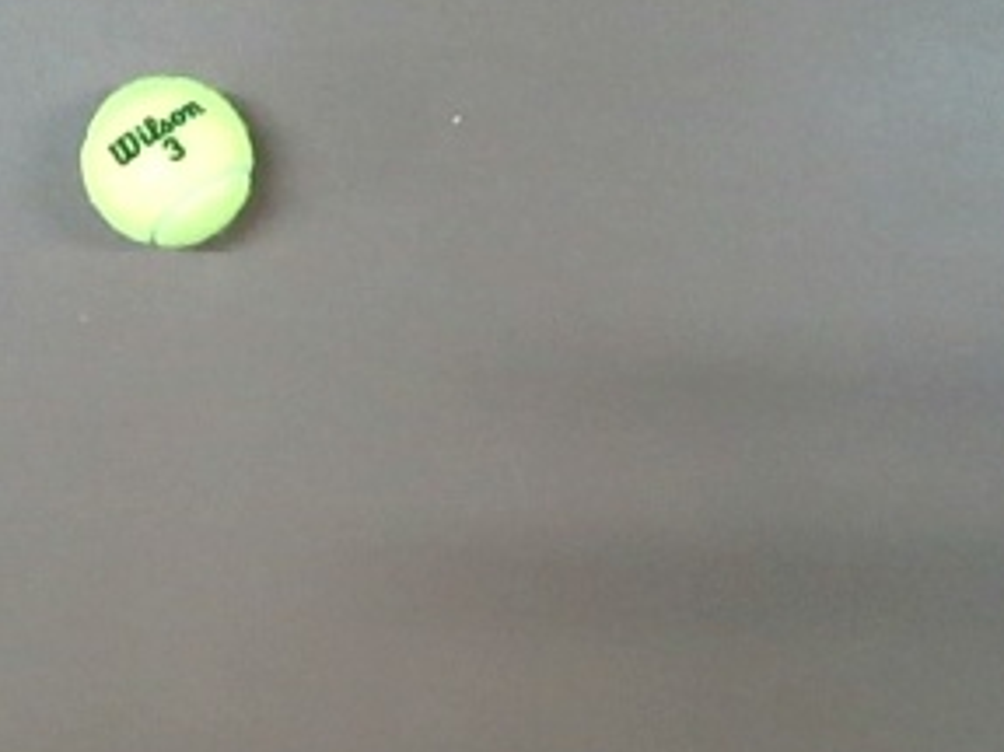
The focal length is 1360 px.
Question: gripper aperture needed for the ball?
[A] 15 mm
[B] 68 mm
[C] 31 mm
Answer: B

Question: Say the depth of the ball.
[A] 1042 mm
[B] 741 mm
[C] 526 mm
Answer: C

